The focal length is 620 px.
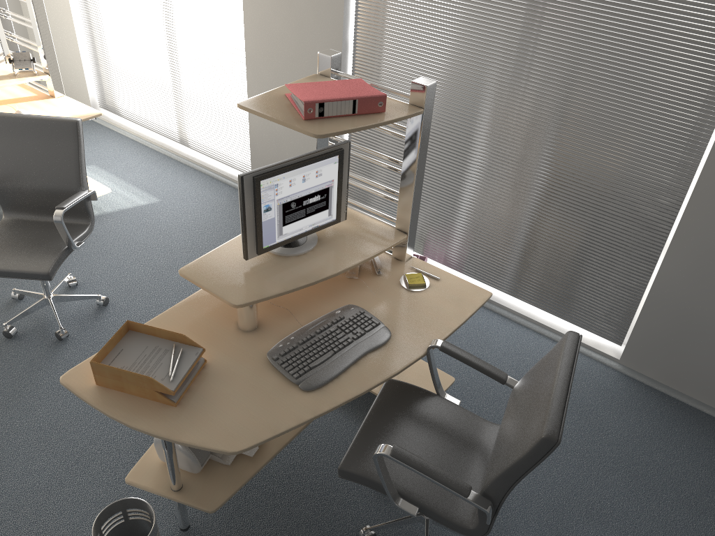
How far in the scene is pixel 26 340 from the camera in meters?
3.33

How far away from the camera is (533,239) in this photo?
3459mm

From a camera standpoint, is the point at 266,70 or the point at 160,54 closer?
the point at 266,70

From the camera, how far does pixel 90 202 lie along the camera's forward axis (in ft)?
10.9

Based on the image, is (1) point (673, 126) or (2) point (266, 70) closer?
(1) point (673, 126)

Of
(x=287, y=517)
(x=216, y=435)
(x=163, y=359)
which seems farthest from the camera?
(x=287, y=517)

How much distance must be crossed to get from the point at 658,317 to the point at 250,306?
2091 millimetres

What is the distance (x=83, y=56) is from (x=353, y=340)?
4.28m

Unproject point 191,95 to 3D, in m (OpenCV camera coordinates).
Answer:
(-1.26, -1.32, 4.72)

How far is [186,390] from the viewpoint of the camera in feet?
7.07

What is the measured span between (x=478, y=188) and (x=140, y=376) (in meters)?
2.19

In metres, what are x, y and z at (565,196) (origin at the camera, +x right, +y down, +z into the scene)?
(1.08, -0.37, 3.22)

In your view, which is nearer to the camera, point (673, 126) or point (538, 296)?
point (673, 126)

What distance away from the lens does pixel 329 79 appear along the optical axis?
2.60 meters

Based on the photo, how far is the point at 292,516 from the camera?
2.60 meters

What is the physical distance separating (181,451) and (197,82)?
10.2ft

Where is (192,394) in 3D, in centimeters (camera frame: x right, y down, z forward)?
(-57, 44, 215)

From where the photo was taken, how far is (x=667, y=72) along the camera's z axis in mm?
2671

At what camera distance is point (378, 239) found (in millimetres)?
2706

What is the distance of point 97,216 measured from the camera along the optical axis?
4334 mm

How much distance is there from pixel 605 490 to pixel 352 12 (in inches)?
110

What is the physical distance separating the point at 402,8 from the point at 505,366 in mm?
2006

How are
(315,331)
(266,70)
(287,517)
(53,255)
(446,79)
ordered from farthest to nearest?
(266,70) > (446,79) > (53,255) > (287,517) > (315,331)
